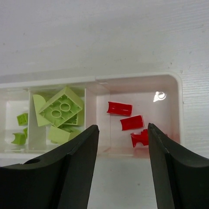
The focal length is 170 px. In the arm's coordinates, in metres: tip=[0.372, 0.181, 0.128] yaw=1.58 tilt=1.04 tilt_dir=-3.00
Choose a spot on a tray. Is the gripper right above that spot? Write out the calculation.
Tray: at (180, 109)
Where the gripper would land: (139, 129)
Offset right in the picture ≈ 0.051 m
Offset up in the picture ≈ 0.019 m
Picture right, in the arm's axes = (cos(yaw), sin(yaw)) = (cos(1.58), sin(1.58)) = (-0.009, 1.000)
Picture up, in the arm's axes = (-sin(yaw), cos(yaw)) = (-1.000, -0.009)
Move = offset right × picture right + offset up × picture up = 0.051 × (-0.009, 1.000) + 0.019 × (-1.000, -0.009) = (-0.019, 0.051) m
Target = tip + move = (0.372, 0.181) + (-0.019, 0.051) = (0.353, 0.232) m
Distance to move = √((-0.019)² + 0.051²) = 0.054 m
Lined up (within 0.02 m)? 0.054 ≥ 0.02, so no
